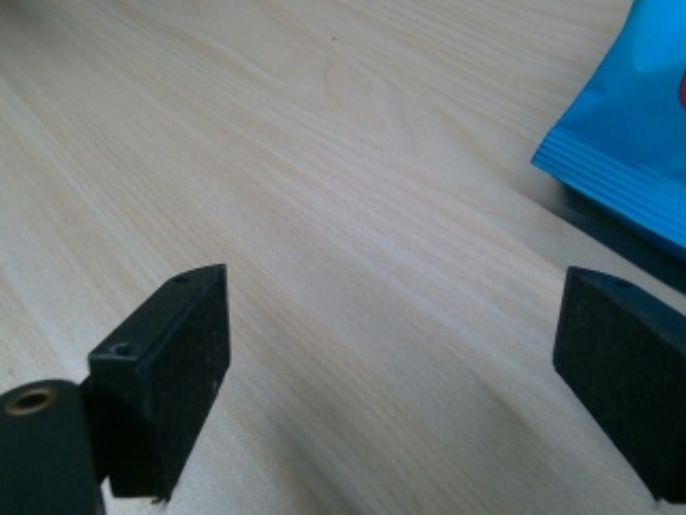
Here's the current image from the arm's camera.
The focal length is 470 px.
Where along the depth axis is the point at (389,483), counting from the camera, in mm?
Roughly 106 millimeters.
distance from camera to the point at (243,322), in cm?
Roughly 13.1 centimeters.
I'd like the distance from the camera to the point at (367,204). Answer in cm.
Roughly 15.3 centimeters.
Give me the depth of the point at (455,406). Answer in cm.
Roughly 11.5 centimeters.
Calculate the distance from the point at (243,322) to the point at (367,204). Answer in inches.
Roughly 2.2 inches.
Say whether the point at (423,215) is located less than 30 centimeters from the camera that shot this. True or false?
True.
